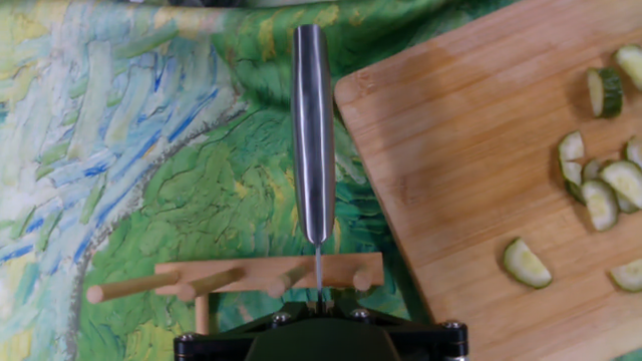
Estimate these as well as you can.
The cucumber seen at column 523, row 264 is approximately 1.9 centimetres in width.
